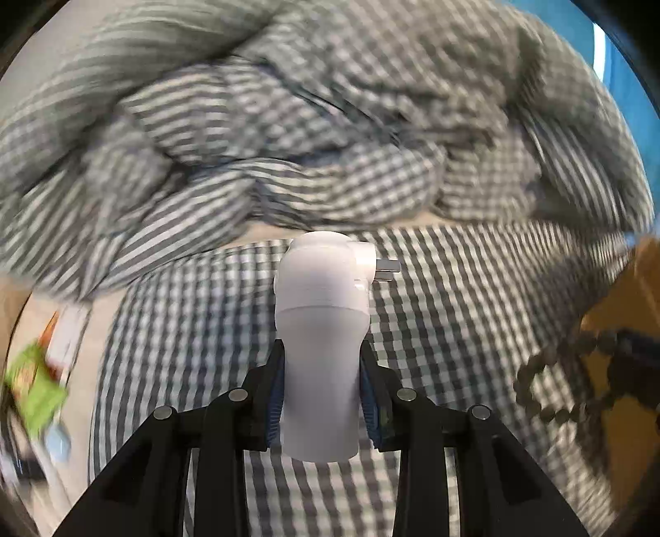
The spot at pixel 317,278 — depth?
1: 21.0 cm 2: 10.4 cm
2
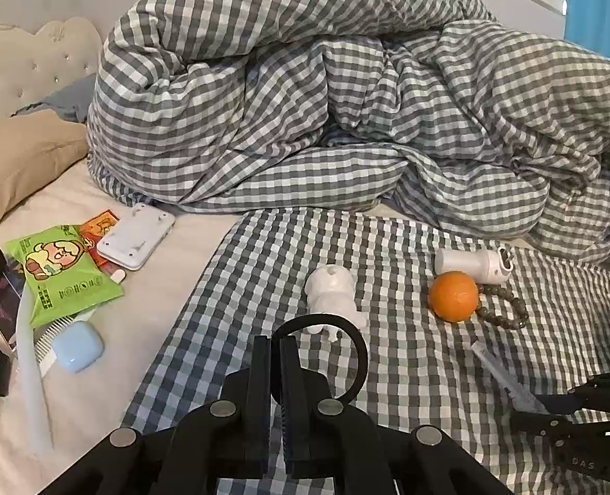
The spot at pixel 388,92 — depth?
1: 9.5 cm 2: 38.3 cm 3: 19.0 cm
2
